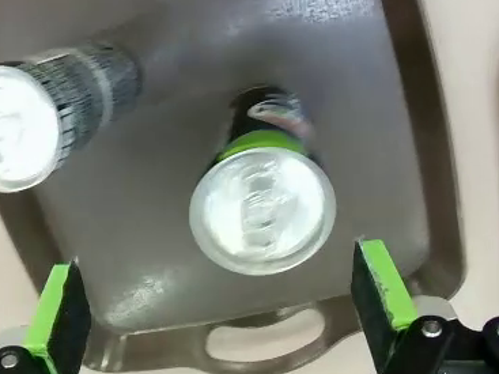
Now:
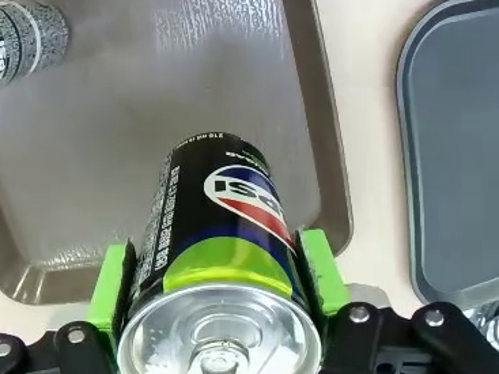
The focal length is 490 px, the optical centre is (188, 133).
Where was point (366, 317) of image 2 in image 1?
on the gripper
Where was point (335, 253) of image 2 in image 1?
[449, 295]
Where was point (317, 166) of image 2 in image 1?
[428, 202]
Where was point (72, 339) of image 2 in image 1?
on the gripper
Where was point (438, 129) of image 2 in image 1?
out of view
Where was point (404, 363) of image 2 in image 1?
on the gripper
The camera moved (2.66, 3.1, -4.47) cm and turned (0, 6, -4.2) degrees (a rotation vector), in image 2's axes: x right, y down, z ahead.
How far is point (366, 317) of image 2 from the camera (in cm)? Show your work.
In image 1: it moves with the camera, so can't triangulate
Estimated depth ≈ 9.8 cm
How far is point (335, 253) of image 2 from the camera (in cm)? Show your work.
In image 1: (449, 295)
Lens distortion: too large to triangulate
Estimated depth ≈ 34.9 cm
